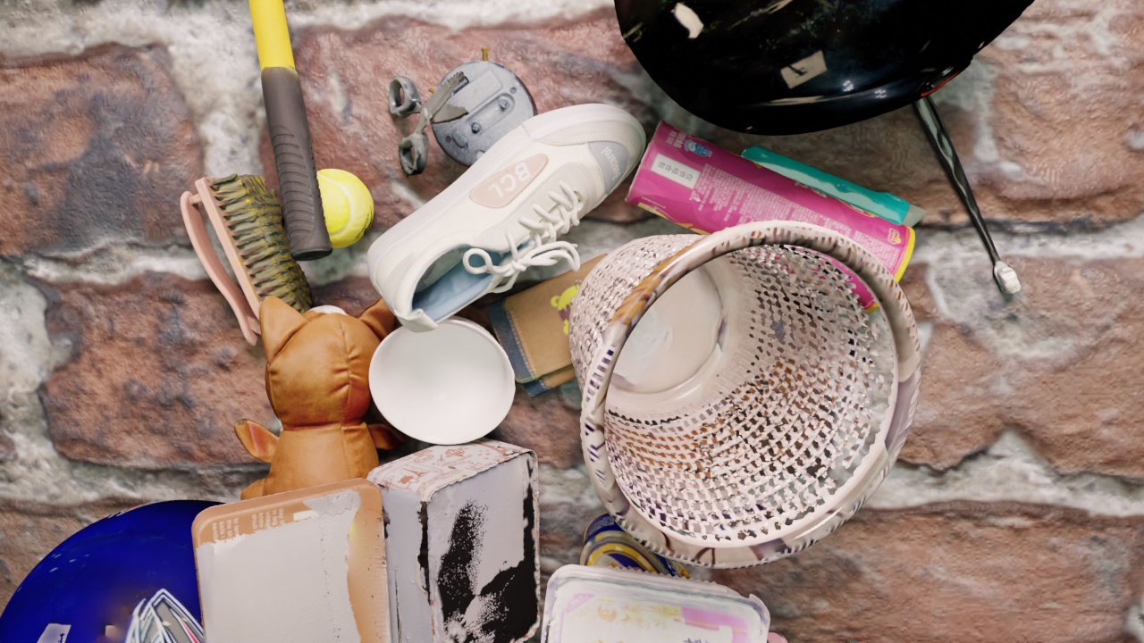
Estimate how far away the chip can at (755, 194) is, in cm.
63.7
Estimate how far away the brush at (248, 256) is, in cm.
70.4
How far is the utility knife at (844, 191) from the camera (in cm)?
65.5
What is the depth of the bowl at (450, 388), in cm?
68.9
